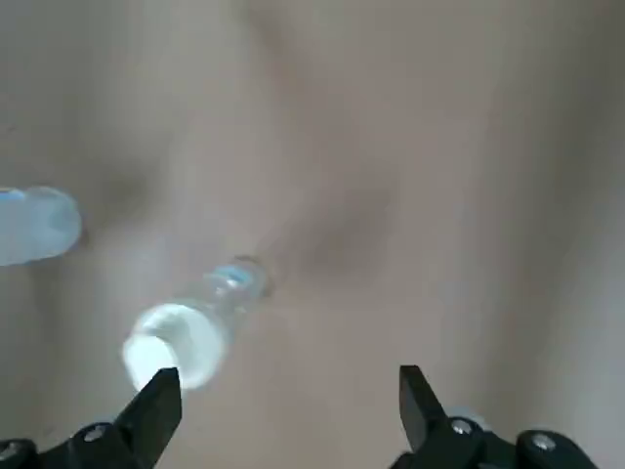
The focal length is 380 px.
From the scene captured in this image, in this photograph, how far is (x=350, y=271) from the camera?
49.4 centimetres

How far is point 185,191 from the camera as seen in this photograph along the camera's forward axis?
488 mm

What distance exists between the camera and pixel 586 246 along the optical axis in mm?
487

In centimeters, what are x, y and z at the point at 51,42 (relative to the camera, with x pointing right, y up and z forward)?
(-33.1, 24.4, 47.3)

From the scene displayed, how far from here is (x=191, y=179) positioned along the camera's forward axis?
48.6 centimetres

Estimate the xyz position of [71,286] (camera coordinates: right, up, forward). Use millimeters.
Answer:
(-324, -68, 502)

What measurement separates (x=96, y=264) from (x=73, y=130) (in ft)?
0.58

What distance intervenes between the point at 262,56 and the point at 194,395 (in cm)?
45.5

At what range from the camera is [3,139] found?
48.6 centimetres

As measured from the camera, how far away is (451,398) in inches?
20.01

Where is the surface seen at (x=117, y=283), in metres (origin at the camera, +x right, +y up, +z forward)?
(-0.261, -0.063, 0.501)

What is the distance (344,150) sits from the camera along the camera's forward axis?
0.48 m

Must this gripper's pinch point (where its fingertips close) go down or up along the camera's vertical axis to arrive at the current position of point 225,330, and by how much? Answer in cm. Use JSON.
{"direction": "down", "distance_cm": 2.6}

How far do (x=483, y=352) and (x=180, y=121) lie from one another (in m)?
0.50

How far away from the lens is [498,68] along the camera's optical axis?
1.535 feet

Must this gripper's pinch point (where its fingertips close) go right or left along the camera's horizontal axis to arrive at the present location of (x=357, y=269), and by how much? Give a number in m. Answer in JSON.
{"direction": "right", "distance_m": 0.066}

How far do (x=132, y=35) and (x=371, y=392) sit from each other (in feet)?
1.82

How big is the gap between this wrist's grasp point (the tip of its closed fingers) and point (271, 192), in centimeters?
35.2

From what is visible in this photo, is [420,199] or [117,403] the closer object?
[420,199]

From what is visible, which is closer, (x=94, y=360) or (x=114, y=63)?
(x=114, y=63)

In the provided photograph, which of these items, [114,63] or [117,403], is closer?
[114,63]

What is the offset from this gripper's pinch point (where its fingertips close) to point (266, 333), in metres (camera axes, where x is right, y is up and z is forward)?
(-0.055, -0.075, 0.348)

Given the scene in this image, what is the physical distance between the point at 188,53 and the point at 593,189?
0.54 meters

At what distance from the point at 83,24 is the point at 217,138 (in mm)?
218

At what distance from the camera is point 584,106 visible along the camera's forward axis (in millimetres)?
470
